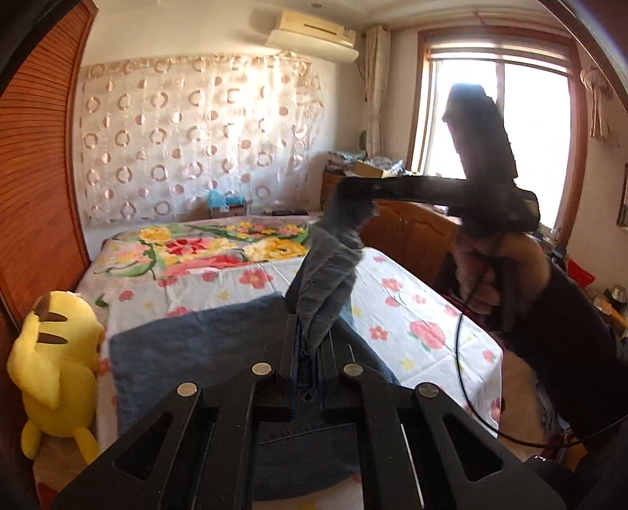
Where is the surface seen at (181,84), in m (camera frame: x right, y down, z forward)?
(-0.994, -1.418, 1.326)

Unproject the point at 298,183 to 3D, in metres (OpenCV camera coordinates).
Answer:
(-0.093, -0.777, 2.226)

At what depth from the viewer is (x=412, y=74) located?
1.51 metres

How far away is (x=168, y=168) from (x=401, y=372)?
2062 mm

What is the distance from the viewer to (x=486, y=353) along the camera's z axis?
357mm

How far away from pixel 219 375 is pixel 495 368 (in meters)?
0.47

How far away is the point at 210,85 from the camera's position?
144.6 cm

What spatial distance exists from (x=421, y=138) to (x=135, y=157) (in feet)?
7.80

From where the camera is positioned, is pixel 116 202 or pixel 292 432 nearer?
pixel 292 432

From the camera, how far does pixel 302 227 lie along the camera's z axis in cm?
151.4

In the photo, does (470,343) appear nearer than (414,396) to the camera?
No

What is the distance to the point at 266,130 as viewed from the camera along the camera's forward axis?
1857 millimetres

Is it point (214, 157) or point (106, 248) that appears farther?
point (214, 157)

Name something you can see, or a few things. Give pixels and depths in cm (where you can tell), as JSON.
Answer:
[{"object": "yellow plush toy", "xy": [55, 365]}, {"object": "bed", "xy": [412, 314], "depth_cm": 43.6}, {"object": "blue denim pants", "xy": [196, 345], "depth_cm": 27.1}, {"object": "flowered blanket", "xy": [204, 247], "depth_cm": 112.9}, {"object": "wooden cabinet", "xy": [412, 235], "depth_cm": 153.2}]

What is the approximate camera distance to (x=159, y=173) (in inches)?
63.46

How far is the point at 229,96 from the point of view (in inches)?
61.74

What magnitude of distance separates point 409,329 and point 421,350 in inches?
2.06

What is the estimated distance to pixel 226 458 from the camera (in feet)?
0.14
